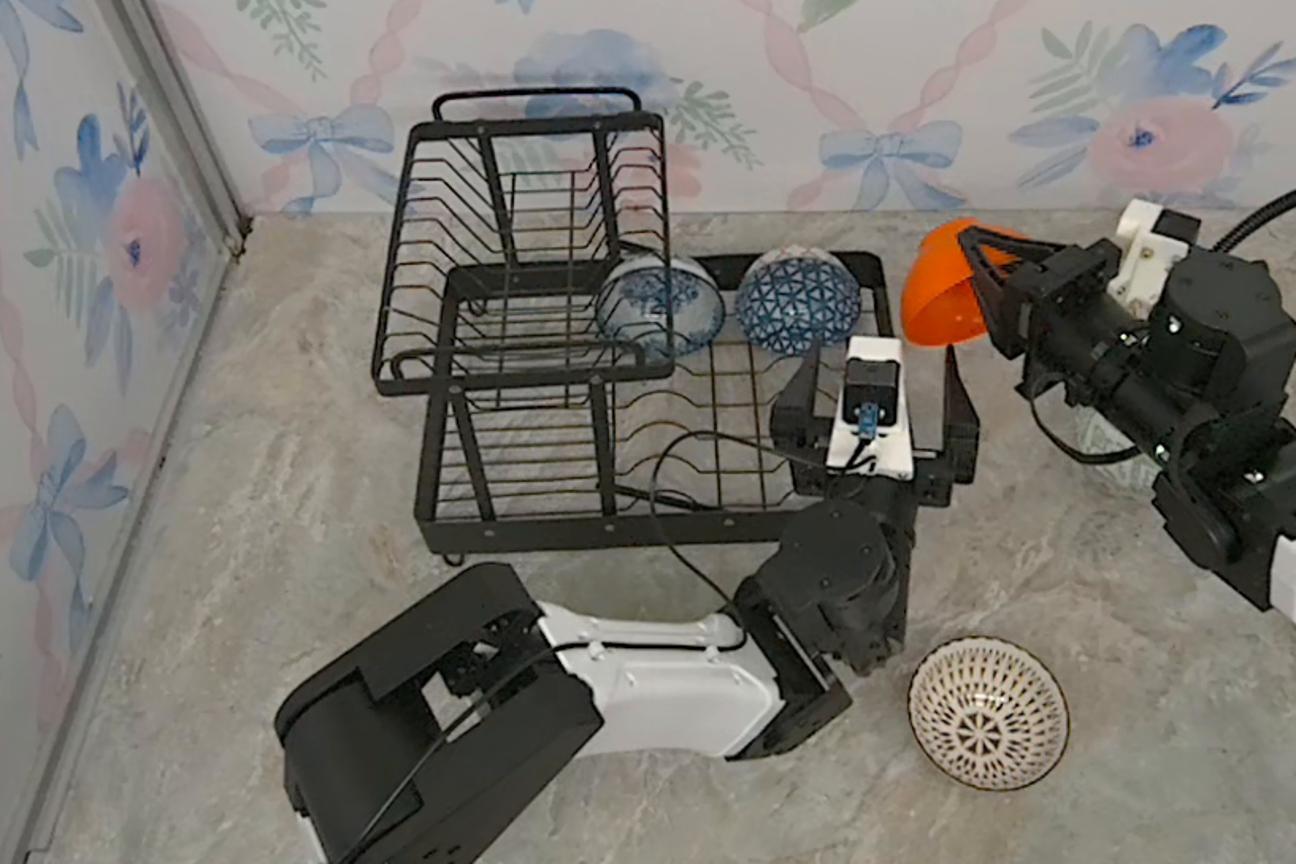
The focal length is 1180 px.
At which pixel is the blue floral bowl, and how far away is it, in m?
(657, 308), 1.115 m
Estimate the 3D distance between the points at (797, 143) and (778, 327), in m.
0.197
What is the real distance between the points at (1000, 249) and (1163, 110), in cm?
49.3
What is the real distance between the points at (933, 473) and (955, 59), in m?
0.533
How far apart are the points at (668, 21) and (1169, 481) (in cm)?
65.1
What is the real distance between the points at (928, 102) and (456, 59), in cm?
45.4
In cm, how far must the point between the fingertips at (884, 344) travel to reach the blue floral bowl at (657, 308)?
36.8
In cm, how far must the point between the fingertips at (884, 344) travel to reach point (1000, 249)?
9.8
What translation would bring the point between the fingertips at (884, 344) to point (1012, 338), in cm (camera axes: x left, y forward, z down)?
-6.8, -7.6, -0.4
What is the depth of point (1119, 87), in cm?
113.5
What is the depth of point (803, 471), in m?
0.749
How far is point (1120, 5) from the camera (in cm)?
106.4
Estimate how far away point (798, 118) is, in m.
1.164
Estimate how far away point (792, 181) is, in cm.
123.0
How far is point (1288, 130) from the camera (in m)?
1.173
